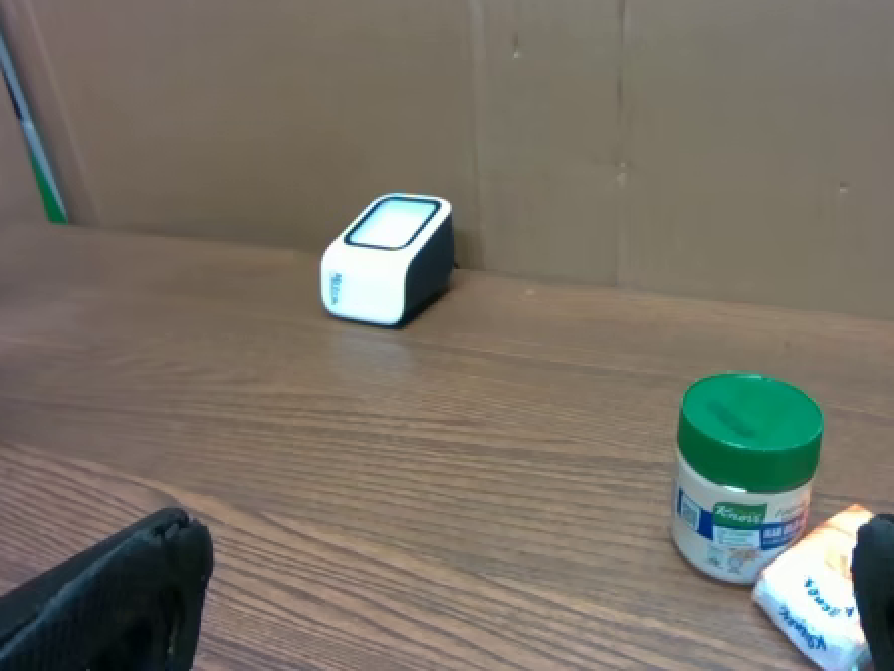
Find the true width of the jar at pixel (748, 438). Give it in inches. Just the number.
2.4
How long is the jar at pixel (748, 438) in actual size, in inches? Just the number.
3.9
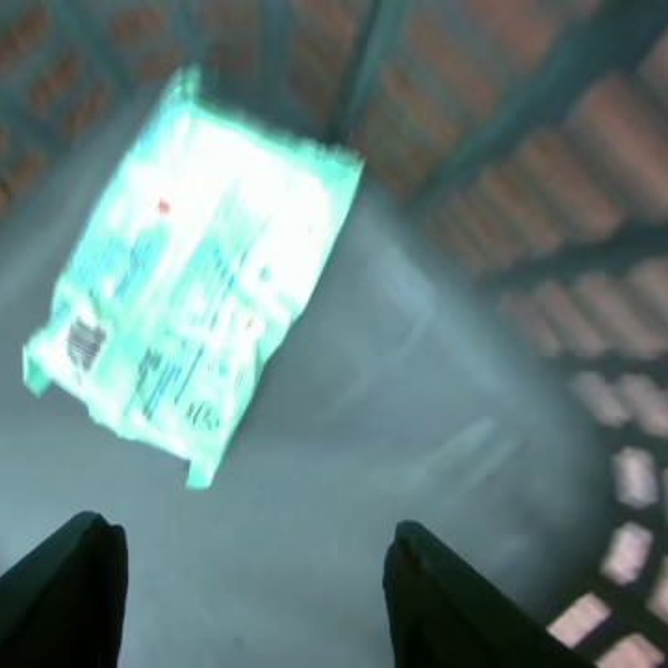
Find the true width of the green pack at pixel (188, 279). Give it in inches. Just the number.
3.1
How long is the green pack at pixel (188, 279) in actual size, in inches? Just the number.
4.6
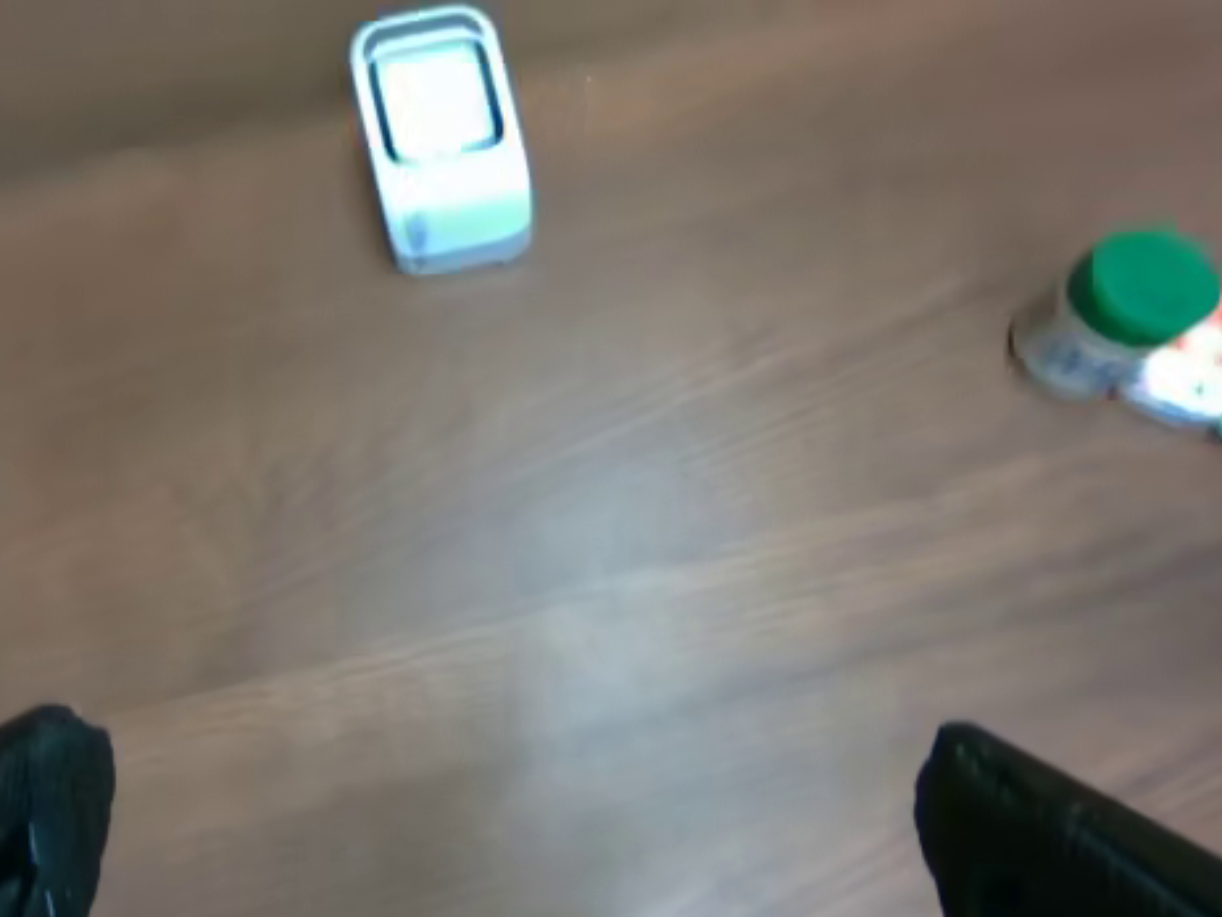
Find the true width of the green-lidded jar at pixel (1144, 285). Give it in inches. Just the number.
2.3
